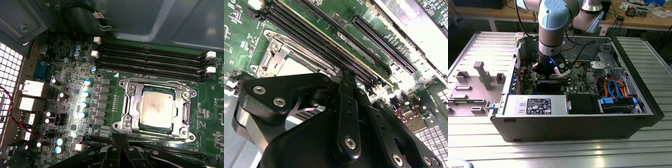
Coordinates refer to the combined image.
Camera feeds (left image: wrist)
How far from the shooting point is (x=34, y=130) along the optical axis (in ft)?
0.551

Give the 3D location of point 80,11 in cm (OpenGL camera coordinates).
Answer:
(-3.5, 8.4, -15.4)

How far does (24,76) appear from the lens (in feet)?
0.529

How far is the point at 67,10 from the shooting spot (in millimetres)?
151

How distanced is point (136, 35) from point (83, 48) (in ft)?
0.249

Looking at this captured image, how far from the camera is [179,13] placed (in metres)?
0.137

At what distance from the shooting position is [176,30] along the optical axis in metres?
0.162

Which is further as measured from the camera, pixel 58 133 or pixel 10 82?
pixel 58 133

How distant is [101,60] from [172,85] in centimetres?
10.0

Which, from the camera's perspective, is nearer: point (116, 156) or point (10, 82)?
point (116, 156)

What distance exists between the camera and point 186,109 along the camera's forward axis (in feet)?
0.562

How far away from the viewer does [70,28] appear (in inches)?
7.21

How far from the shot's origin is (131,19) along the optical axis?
0.162m

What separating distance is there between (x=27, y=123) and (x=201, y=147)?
21.3 cm

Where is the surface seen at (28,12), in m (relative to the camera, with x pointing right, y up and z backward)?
(-0.075, 0.066, -0.123)

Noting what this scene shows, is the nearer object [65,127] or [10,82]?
[10,82]

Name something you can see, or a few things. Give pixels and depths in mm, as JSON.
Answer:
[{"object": "green motherboard", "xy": [105, 116], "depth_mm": 177}]

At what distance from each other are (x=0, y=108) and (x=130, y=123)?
0.461 ft
